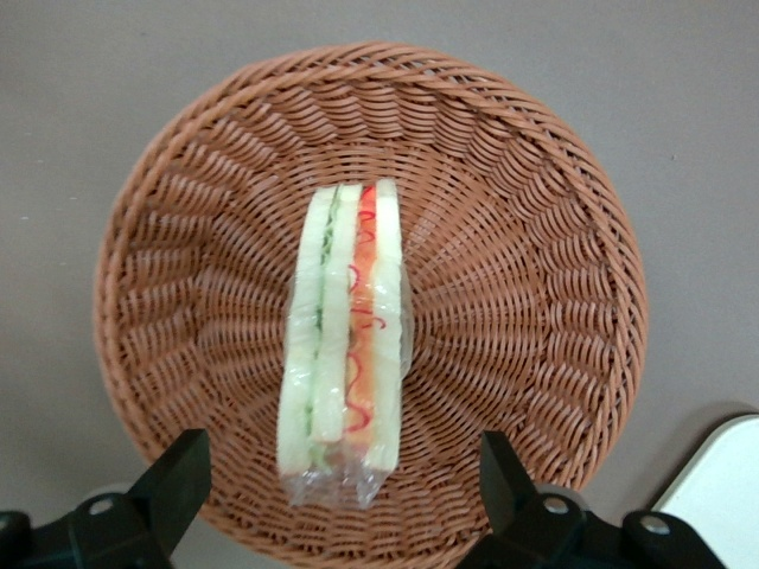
Looking through the wrist camera, do I go up or down to face the sandwich seen at column 344, row 338 head-on? Use a full sentence.
Answer: Head up to aim at the sandwich seen at column 344, row 338.
How far forward along the tool axis does the sandwich seen at column 344, row 338 sit relative to the gripper's fingertips? Tell me briefly.
Answer: 3.2 cm along the approach axis.
How much left-right adjustment before the fingers are lined up with the sandwich seen at column 344, row 338? Tell me briefly.
Answer: About 0.4 cm to the left.
